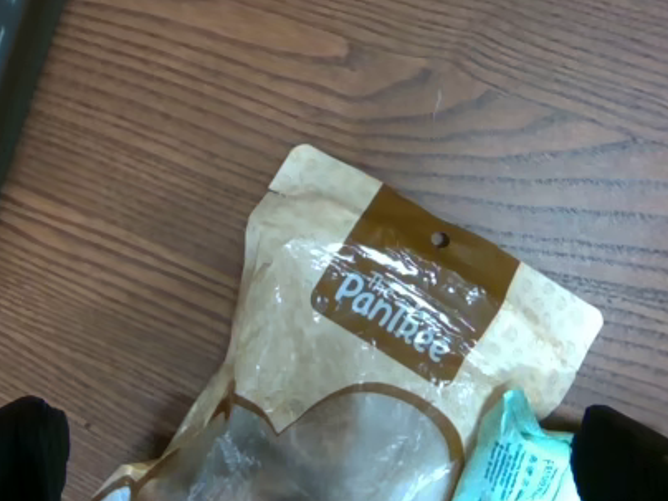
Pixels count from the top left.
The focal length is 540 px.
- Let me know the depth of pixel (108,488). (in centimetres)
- 22.4 centimetres
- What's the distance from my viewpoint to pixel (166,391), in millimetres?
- 258 millimetres
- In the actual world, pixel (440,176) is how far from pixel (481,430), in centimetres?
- 11.0 centimetres
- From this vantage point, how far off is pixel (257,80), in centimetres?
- 25.3 centimetres
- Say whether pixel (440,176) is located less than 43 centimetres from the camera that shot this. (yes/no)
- yes
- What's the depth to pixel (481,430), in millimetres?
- 223 millimetres
